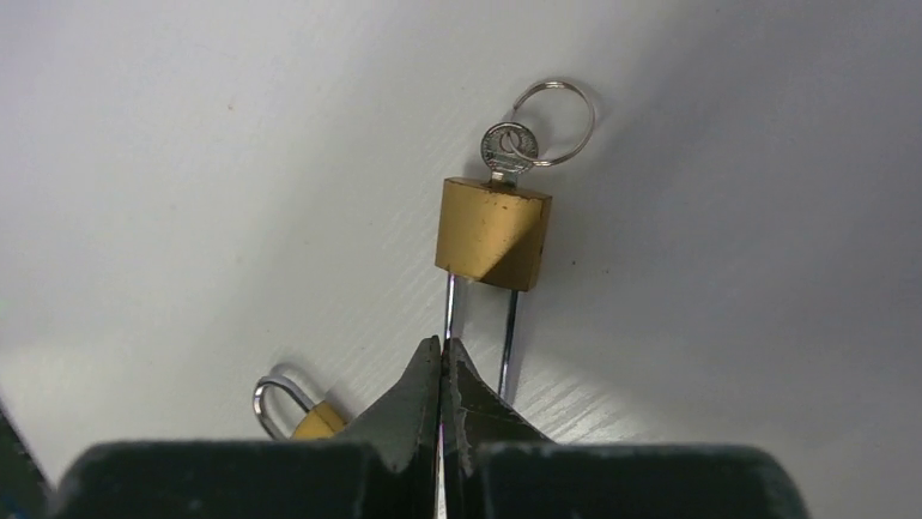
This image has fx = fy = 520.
Q1. To withdraw sideways from the brass-coloured held padlock @ (492,234), should the gripper move to the left or to the right?
A1. Left.

Q2. Which vertical direction in the frame gets the shackle @ (507,342) over to the brass-coloured held padlock @ (492,234)?
A2. Up.

Q3. Is the shackle @ (507,342) to the right of the robot's fingers?
A3. Yes.

